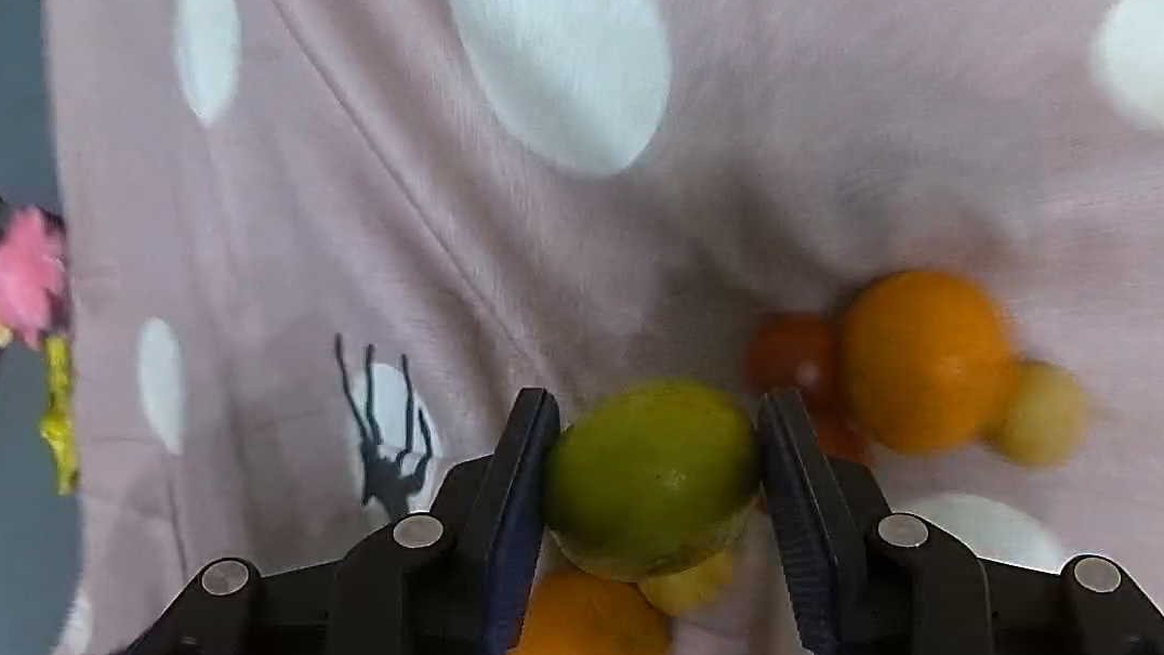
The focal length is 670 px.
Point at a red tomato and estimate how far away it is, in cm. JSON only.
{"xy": [792, 350], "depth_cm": 18.0}
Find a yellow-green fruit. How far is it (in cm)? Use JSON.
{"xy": [653, 482], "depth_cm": 9.8}
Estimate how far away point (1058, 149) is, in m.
0.167
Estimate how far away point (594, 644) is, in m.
0.154
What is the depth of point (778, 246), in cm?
20.1
